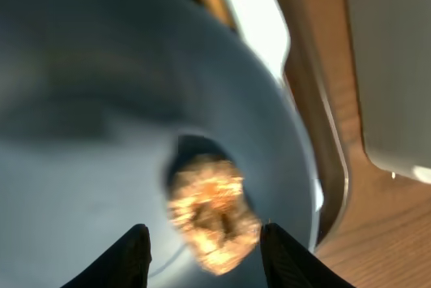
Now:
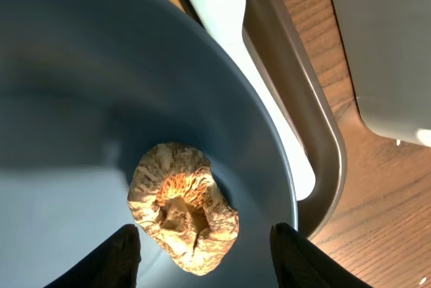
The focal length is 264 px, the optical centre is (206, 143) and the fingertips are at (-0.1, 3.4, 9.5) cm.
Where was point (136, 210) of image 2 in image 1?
[174, 209]
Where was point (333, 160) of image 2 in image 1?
[340, 184]
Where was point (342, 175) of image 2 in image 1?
[347, 197]
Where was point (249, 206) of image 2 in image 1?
[271, 216]
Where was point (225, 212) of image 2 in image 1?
[249, 219]
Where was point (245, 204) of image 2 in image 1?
[268, 214]
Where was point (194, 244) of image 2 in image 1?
[219, 245]
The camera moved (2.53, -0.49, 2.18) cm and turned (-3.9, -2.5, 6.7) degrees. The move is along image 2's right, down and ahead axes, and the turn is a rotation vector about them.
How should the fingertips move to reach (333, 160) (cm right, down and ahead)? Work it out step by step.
In image 1: (340, 184)
Lens distortion: small
Corrected for the turn = (340, 184) rotated by (3.9, 2.5, -6.7) degrees = (357, 150)
Disparity in x = 357 - 333 = 24 px
Pixels from centre = 357 - 206 = 151 px
Depth = (focal length * move right - pixels from centre * move ahead) / disparity = (264 * 2.53 - 151 * 2.18) / 24 = (667.92 - 329.18) / 24 = 338.74 / 24 = 14.1 cm
Right of the camera = (x - centre x) * depth / focal length = (333 - 206) * 14.1 / 264 = 6.8 cm
Down from the camera = (y - centre y) * depth / focal length = (160 - 143) * 14.1 / 264 = 0.9 cm
Offset = (right, down, depth) - fingertips = (6.8, 0.9, 14.1) - (-0.1, 3.4, 9.5) = (6.9, -2.5, 4.6) cm
Between the fingers? no
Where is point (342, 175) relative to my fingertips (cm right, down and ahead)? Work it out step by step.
In image 1: (347, 197)
Lens distortion: small
Corrected for the turn = (347, 197) rotated by (3.9, 2.5, -6.7) degrees = (365, 162)
Disparity in x = 365 - 342 = 23 px
Pixels from centre = 365 - 206 = 159 px
Depth = (focal length * move right - pixels from centre * move ahead) / disparity = (264 * 2.53 - 159 * 2.18) / 23 = (667.92 - 346.62) / 23 = 321.3 / 23 = 14.0 cm
Right of the camera = (x - centre x) * depth / focal length = (342 - 206) * 14.0 / 264 = 7.2 cm
Down from the camera = (y - centre y) * depth / focal length = (175 - 143) * 14.0 / 264 = 1.7 cm
Offset = (right, down, depth) - fingertips = (7.2, 1.7, 14.0) - (-0.1, 3.4, 9.5) = (7.3, -1.7, 4.5) cm
Between the fingers? no
